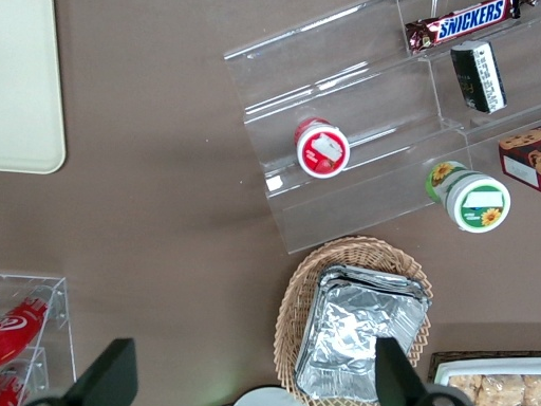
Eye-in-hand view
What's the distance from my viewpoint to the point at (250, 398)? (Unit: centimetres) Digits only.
68.7
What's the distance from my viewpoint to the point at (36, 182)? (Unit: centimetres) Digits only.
59.2
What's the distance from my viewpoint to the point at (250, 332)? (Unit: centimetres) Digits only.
67.3
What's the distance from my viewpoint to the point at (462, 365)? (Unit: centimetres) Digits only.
66.3
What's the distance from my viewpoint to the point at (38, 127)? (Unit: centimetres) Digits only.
56.4
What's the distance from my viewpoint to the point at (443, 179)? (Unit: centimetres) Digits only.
41.9
